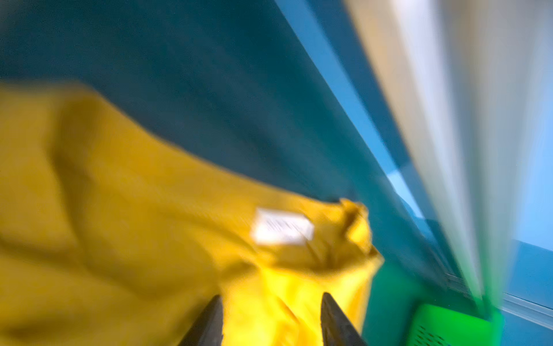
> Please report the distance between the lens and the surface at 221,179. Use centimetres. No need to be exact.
10
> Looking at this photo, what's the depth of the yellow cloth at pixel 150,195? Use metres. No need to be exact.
0.08
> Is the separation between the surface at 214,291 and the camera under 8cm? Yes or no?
no
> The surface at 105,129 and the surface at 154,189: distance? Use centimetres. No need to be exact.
3
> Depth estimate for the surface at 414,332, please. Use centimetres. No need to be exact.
32
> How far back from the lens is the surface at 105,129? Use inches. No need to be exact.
3
